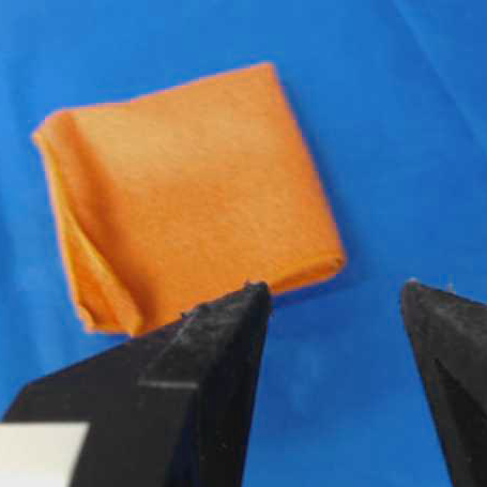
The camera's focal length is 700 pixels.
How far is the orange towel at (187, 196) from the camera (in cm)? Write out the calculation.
True span ≈ 13.7 cm
Opposite edges: (58, 234), (312, 160)
Apparent span = √((312 − 58)² + (234 − 160)²) = 265 px
Depth = focal length × true span ÷ apparent span = 700 × 13.7 ÷ 265 = 36.2 cm
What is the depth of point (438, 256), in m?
0.370
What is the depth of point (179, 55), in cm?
43.7
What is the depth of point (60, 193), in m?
0.353
